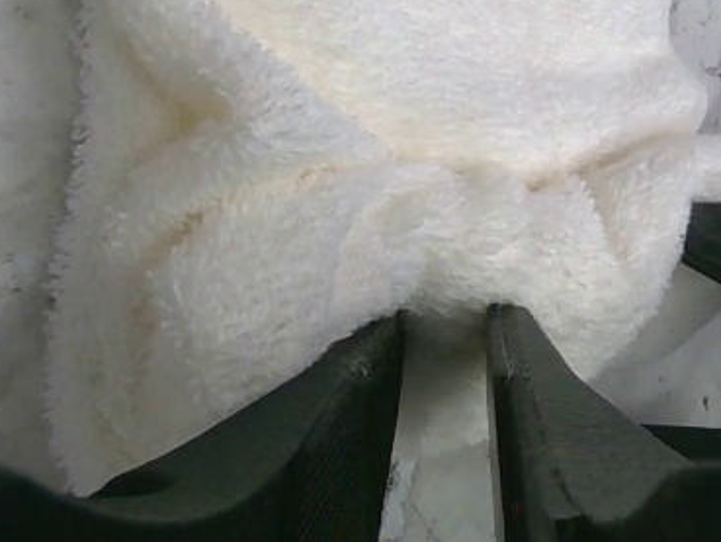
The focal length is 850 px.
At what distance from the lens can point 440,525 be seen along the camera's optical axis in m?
0.189

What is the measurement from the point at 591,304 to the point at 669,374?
0.407 ft

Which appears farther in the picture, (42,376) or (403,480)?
(403,480)

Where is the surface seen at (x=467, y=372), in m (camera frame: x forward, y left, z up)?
(0.154, -0.020, -0.018)

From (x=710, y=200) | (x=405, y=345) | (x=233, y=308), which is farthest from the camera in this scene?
(x=710, y=200)

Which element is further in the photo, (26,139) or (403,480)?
(403,480)

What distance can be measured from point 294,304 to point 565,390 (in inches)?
1.62

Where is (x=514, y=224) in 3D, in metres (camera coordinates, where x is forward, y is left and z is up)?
(0.146, -0.027, 0.008)

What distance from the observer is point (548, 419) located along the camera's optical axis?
9.1 centimetres

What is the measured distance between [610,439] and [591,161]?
10.1 centimetres

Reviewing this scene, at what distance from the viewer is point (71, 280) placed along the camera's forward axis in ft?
0.416

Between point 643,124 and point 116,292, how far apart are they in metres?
0.121

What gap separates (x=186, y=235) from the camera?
0.124m

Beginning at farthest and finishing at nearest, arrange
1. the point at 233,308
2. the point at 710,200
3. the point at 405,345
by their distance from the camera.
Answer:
1. the point at 710,200
2. the point at 405,345
3. the point at 233,308

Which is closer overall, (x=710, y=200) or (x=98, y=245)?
(x=98, y=245)

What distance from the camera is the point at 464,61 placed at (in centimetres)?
15.7

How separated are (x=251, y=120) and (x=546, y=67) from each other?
75mm

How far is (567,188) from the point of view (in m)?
0.161

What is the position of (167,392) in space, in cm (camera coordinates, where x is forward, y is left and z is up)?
(12.2, 2.6, -1.6)

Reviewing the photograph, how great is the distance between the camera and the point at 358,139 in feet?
0.445

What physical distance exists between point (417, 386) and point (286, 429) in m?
0.065

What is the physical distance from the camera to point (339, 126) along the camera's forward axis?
0.431 feet

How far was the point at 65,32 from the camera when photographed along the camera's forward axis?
0.122 meters
